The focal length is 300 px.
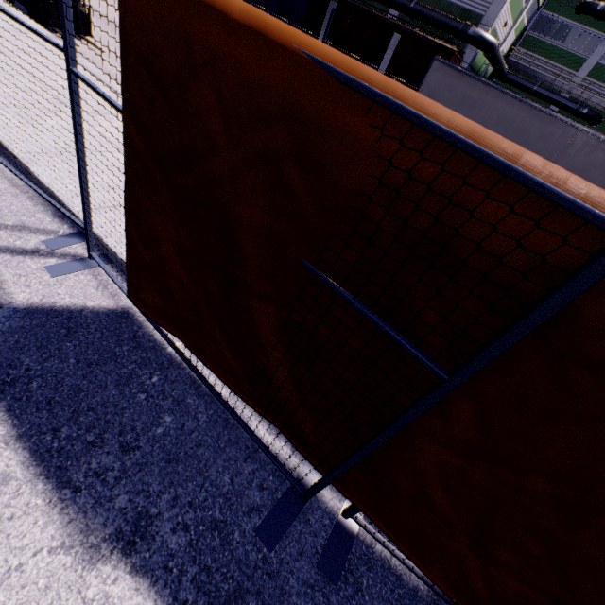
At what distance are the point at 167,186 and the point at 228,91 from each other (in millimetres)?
641

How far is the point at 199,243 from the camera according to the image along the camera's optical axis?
169cm

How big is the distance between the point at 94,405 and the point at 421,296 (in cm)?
225

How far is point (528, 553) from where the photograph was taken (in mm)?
1339

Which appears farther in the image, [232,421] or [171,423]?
[232,421]

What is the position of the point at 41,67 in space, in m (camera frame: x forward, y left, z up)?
(5.41, 4.67, 4.20)

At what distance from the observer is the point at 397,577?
204 cm

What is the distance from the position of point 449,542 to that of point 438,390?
102 cm

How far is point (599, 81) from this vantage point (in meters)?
32.7

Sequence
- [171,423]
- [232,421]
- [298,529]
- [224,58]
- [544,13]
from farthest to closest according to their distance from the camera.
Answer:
[544,13] > [232,421] > [171,423] > [298,529] > [224,58]

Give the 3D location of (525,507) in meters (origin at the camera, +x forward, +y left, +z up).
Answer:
(1.26, -0.93, -0.85)

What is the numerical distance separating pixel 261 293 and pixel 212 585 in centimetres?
165

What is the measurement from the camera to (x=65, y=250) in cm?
295

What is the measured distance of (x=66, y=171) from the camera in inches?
141

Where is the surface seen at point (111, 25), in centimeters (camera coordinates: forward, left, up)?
(1080, 683, 987)

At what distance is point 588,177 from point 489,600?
18.5 m

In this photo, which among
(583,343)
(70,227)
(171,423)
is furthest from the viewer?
(70,227)

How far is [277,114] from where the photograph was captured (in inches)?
44.8

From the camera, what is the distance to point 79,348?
233 cm

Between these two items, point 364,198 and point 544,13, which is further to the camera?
point 544,13

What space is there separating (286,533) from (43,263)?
303 centimetres

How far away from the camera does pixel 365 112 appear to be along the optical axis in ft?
3.24

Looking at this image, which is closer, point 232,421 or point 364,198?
point 364,198
